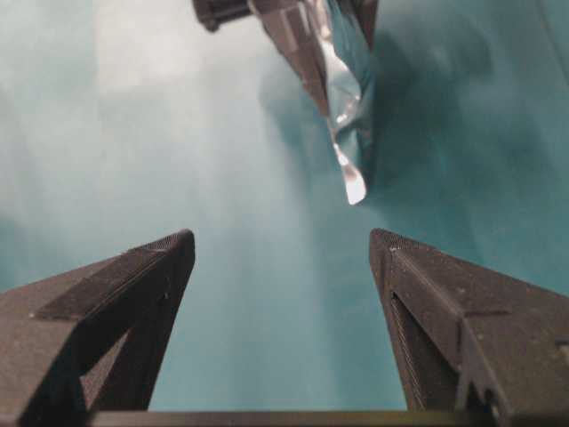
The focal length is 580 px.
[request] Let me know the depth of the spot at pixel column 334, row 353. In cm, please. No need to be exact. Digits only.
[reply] 37
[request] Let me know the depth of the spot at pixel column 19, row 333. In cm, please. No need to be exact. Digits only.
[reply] 9
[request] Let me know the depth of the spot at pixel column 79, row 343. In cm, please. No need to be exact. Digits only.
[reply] 9
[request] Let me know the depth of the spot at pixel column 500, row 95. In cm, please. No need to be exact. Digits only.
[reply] 39
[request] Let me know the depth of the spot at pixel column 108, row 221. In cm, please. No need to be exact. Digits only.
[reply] 43
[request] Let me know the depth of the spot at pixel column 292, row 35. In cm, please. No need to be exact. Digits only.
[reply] 36
